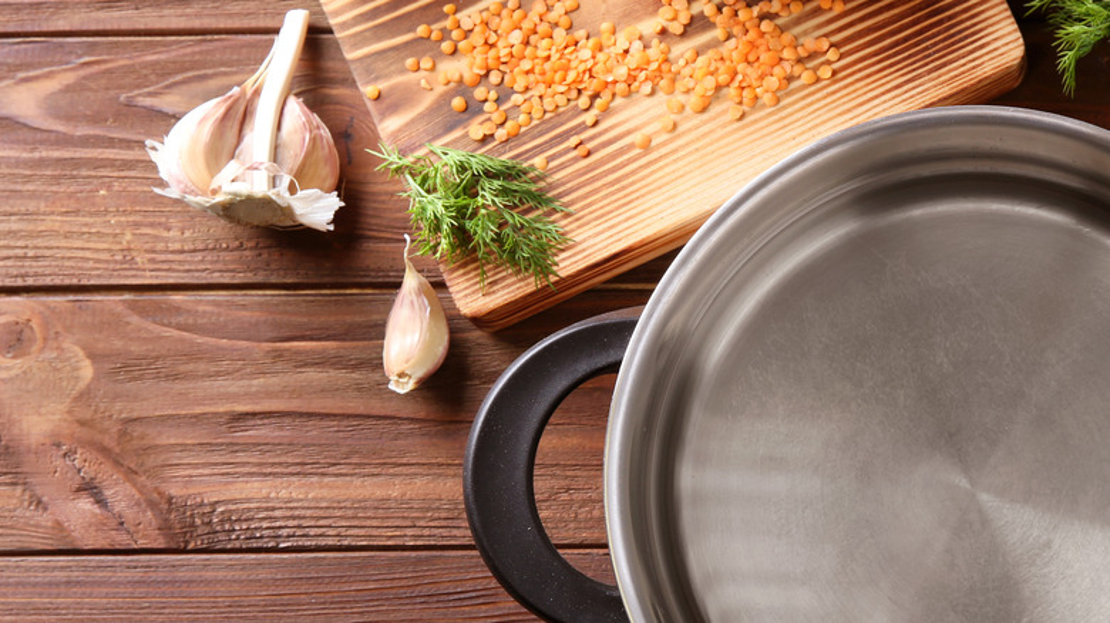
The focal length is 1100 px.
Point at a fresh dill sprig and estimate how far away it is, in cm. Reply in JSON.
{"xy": [480, 211], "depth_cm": 31.7}
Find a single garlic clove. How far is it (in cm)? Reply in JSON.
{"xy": [414, 332], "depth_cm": 32.3}
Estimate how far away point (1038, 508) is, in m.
0.272
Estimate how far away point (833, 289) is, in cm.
28.0
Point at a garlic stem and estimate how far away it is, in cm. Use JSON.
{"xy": [276, 91], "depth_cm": 32.8}
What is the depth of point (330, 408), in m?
0.339
